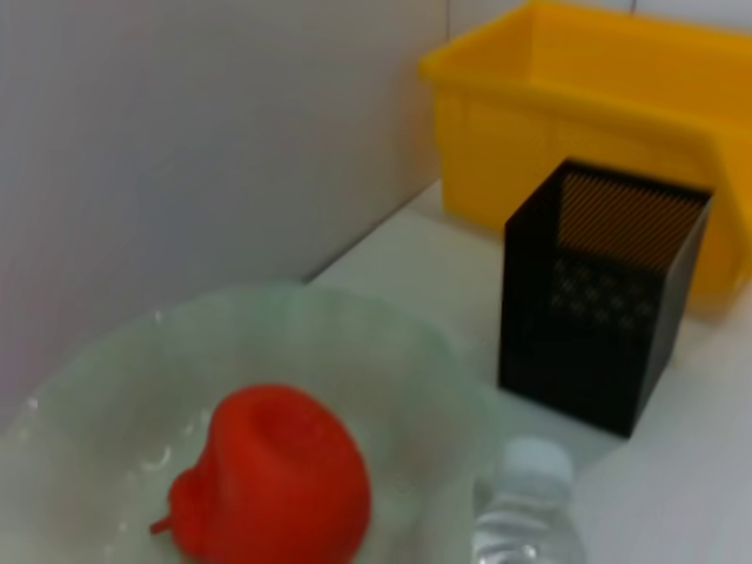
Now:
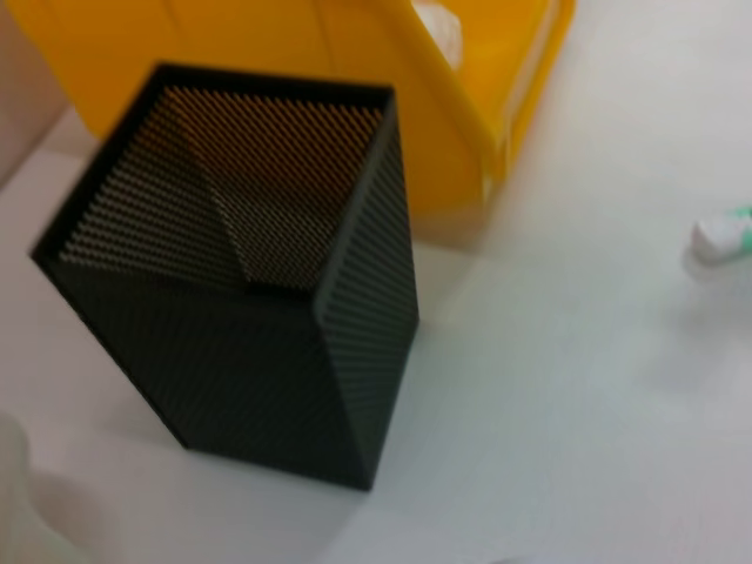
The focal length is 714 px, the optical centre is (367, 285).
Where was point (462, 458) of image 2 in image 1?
[695, 443]
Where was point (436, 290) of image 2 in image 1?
[684, 345]
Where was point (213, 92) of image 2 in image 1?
[593, 179]
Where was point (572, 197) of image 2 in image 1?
out of view
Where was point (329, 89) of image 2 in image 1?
[670, 187]
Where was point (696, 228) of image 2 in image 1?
out of view
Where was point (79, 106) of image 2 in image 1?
[449, 188]
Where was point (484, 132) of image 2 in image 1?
[747, 239]
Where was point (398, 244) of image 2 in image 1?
[684, 289]
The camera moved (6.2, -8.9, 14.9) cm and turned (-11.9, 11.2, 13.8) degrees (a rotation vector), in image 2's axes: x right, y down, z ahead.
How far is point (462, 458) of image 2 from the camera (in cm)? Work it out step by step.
Same point in image 1: (695, 443)
Lens distortion: small
With the camera's turn undone = (695, 443) rotated by (11.9, -11.2, -13.8) degrees = (544, 228)
Shift in y = 228 - 458 = -230 px
Pixels from centre = 228 - 285 = -57 px
Depth = (focal length * move down - pixels from centre * move ahead) / shift = (714 * (-8.9) - (-57) * 14.9) / (-230) = (-6354.6 - (-849.3)) / (-230) = -5505.3 / (-230) = 23.9 cm
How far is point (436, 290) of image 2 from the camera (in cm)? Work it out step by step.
Same point in image 1: (684, 345)
Lens distortion: small
With the camera's turn undone = (684, 345) rotated by (11.9, -11.2, -13.8) degrees = (520, 140)
Shift in y = 140 - 290 = -150 px
Pixels from centre = 140 - 285 = -145 px
Depth = (focal length * move down - pixels from centre * move ahead) / shift = (714 * (-8.9) - (-145) * 14.9) / (-150) = (-6354.6 - (-2160.5)) / (-150) = -4194.1 / (-150) = 28.0 cm
